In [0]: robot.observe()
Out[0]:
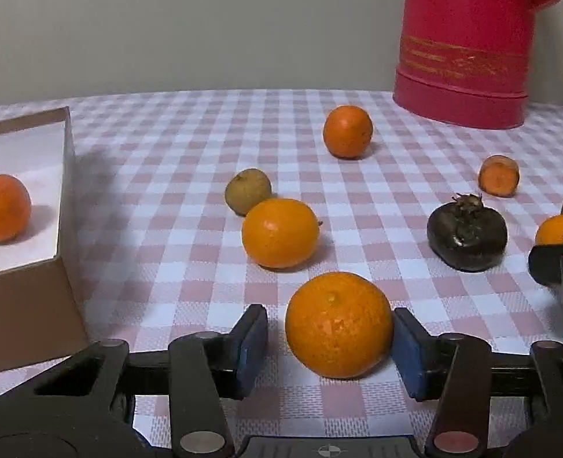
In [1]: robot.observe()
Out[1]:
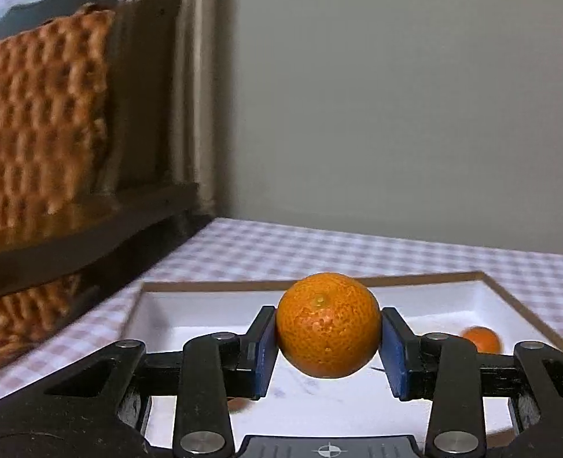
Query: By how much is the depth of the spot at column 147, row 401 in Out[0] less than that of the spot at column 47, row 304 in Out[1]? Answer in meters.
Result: 0.436 m
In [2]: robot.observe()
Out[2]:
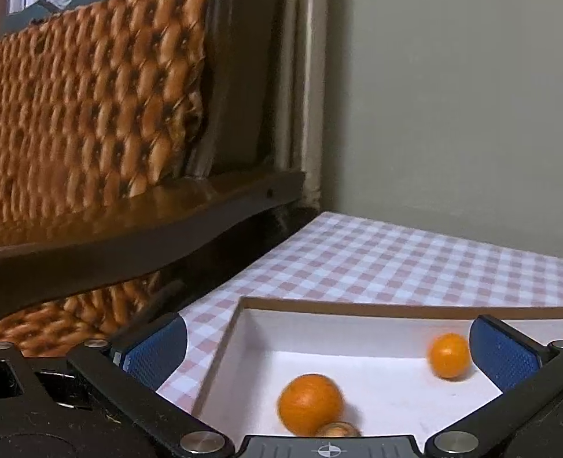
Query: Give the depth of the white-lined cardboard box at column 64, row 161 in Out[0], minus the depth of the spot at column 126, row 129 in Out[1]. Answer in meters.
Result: -0.358 m
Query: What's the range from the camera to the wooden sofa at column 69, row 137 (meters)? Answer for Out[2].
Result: 0.623 m
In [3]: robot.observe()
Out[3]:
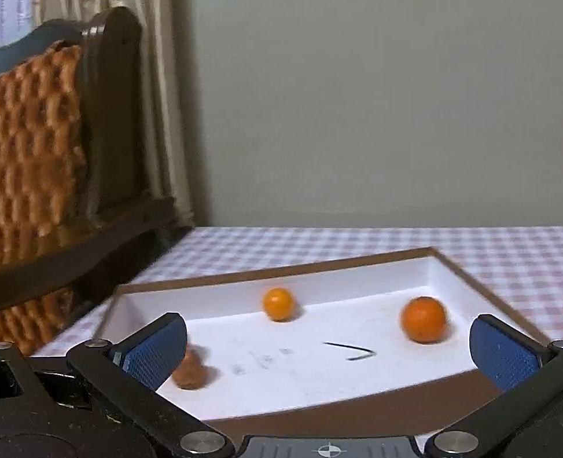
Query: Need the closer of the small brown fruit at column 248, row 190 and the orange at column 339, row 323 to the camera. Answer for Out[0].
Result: the orange
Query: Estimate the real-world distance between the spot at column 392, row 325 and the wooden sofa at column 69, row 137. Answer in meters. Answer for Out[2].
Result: 0.574 m
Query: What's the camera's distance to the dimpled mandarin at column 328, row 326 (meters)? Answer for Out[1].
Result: 0.129 m
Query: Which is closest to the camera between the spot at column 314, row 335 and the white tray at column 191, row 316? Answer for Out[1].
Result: the spot at column 314, row 335
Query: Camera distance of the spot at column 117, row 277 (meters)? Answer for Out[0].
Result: 0.199 m
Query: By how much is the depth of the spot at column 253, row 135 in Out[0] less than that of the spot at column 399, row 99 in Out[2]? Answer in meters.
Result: 0.212 m
